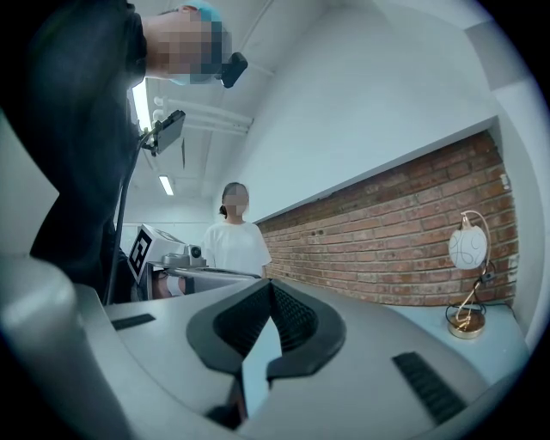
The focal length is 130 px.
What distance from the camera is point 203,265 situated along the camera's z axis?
0.614 ft

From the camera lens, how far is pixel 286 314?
84 millimetres

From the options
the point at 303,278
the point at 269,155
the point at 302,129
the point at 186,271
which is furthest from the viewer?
the point at 269,155

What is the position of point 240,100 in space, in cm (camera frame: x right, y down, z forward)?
(-44.4, -164.5, 145.6)

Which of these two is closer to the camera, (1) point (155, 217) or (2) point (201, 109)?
(2) point (201, 109)

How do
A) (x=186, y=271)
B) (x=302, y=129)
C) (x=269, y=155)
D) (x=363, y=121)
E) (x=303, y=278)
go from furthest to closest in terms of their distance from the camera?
(x=269, y=155) > (x=303, y=278) > (x=302, y=129) > (x=363, y=121) > (x=186, y=271)

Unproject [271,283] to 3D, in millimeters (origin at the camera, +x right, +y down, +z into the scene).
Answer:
(0, 56, 100)

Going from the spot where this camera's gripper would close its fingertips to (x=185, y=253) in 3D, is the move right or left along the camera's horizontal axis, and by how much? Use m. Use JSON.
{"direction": "left", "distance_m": 0.126}

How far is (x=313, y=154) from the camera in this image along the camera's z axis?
2.466 ft

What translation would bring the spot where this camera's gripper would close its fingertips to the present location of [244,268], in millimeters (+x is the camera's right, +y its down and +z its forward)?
(-163, 280, 669)

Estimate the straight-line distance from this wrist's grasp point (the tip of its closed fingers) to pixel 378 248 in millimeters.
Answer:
723

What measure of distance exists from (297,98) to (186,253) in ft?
4.121

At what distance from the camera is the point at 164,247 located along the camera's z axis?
0.468 ft

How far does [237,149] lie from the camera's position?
210.5 cm

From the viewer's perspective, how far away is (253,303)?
8.3 centimetres

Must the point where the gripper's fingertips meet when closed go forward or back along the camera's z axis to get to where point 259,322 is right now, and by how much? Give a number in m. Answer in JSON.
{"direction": "back", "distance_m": 0.019}

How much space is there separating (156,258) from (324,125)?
930mm

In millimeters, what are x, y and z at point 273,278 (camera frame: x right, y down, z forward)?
(25, 704, 1380)

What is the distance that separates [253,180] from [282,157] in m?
0.588

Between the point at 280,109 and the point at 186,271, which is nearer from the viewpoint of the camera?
the point at 186,271

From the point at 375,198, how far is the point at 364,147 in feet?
0.873

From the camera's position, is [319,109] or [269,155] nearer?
[319,109]

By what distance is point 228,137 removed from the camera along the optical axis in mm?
2124

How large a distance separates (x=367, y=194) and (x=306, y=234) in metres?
0.528

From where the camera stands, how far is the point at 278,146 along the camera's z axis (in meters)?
1.069

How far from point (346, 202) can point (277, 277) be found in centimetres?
104.6

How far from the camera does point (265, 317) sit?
95 mm
